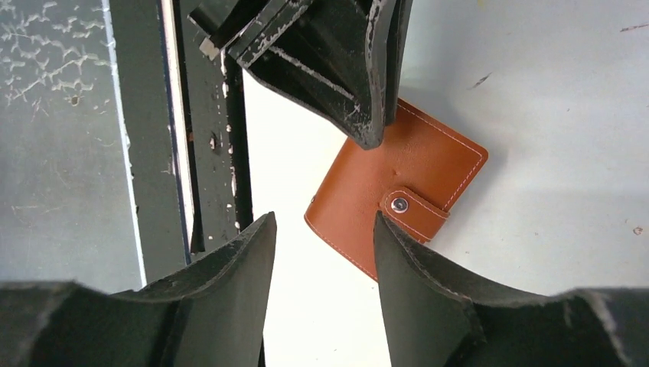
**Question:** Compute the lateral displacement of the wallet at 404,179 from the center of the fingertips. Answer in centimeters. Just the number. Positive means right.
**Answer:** 4.7

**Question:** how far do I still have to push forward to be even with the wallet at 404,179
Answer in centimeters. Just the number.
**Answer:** 4.4

